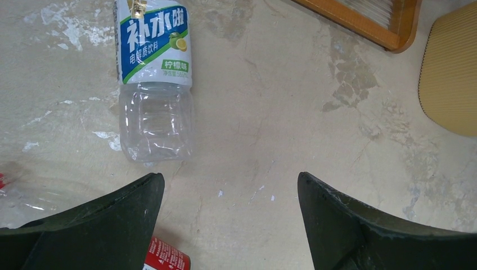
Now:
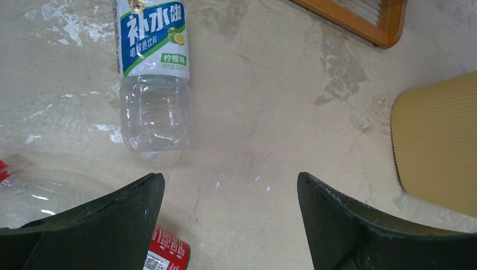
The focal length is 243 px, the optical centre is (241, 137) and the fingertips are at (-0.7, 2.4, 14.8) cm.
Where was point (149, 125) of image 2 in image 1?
[148, 135]
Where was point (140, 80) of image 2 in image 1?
[140, 88]
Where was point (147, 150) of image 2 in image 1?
[147, 161]
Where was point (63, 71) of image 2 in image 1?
[63, 77]
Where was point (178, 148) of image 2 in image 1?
[178, 159]
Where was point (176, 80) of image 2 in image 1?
[177, 88]
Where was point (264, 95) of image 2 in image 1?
[269, 101]
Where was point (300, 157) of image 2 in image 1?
[306, 165]
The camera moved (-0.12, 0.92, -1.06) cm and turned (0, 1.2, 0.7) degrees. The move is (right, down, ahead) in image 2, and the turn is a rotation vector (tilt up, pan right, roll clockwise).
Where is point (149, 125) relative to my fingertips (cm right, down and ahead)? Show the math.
Match in image 1: (148, 135)
Lens distortion: small
Without the rotation = (148, 135) rotated by (0, -1.2, -0.7) degrees = (142, 136)
Shift in y = 136 - 125 = 11 px
Pixels from centre = 136 - 137 = -1 px
Depth = (focal length * move down - pixels from centre * move ahead) / shift = (243 * 0.92 - (-1) * (-1.06)) / 11 = (223.56 - 1.06) / 11 = 222.5 / 11 = 20.2 cm
Right of the camera = (x - centre x) * depth / focal length = (149 - 241) * 20.2 / 243 = -7.6 cm
Down from the camera = (y - centre y) * depth / focal length = (125 - 137) * 20.2 / 243 = -1.0 cm
From the fingertips = (right, down, depth) - fingertips = (-7.6, -1.0, 20.2) - (-0.7, 2.4, 14.8) = (-6.9, -3.4, 5.4) cm
Between the fingers? no
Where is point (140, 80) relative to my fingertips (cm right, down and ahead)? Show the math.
Match in image 1: (140, 88)
Lens distortion: small
Without the rotation = (140, 88) rotated by (0, -1.2, -0.7) degrees = (133, 89)
Shift in y = 89 - 80 = 9 px, too small to triangulate
Depth ~ 20.4 cm
Right of the camera = (x - centre x) * depth / focal length = (140 - 241) * 20.4 / 243 = -8.5 cm
Down from the camera = (y - centre y) * depth / focal length = (80 - 137) * 20.4 / 243 = -4.8 cm
From the fingertips = (right, down, depth) - fingertips = (-8.5, -4.8, 20.4) - (-0.7, 2.4, 14.8) = (-7.8, -7.2, 5.6) cm
Between the fingers? no
